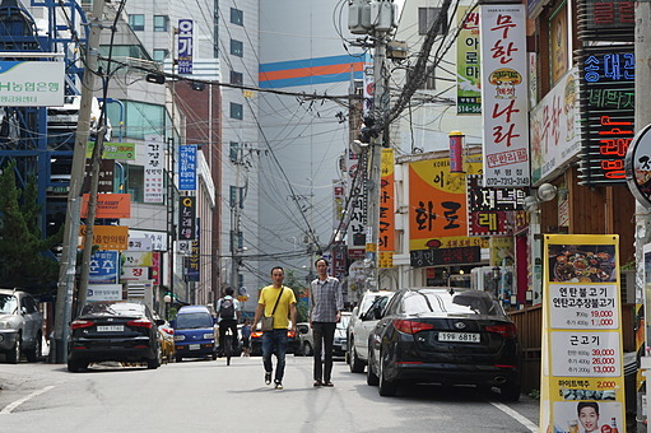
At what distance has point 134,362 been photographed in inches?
1165

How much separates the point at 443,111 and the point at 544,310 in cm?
5020

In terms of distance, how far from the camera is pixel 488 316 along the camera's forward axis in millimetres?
17685

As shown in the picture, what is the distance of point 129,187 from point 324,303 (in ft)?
148

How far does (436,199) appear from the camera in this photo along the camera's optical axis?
1946 inches

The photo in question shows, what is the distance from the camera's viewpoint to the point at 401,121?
6758 cm

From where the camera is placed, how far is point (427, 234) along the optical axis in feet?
162

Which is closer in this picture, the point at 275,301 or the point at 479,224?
the point at 275,301

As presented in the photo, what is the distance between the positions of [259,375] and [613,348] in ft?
43.6

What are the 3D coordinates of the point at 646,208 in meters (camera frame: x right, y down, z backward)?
(2.91, -0.07, -12.40)

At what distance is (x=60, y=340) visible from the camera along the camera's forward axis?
31503 millimetres

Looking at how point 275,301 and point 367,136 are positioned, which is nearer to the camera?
point 275,301

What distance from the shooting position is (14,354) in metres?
29.2

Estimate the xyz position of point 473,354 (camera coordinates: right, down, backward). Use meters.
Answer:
(1.86, 1.74, -17.30)

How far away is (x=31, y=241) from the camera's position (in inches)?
1441

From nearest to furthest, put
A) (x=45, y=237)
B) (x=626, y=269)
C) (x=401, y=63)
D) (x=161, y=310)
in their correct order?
(x=626, y=269) < (x=45, y=237) < (x=401, y=63) < (x=161, y=310)

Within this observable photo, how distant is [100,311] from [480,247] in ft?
67.7

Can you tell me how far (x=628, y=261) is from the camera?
63.6ft

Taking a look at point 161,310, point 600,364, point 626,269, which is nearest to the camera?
point 600,364

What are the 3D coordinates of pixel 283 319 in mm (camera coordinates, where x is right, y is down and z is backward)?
(-591, 1444, -19406)

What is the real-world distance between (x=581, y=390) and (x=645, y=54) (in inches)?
150

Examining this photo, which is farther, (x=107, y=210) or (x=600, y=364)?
(x=107, y=210)

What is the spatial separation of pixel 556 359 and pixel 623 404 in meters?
0.67
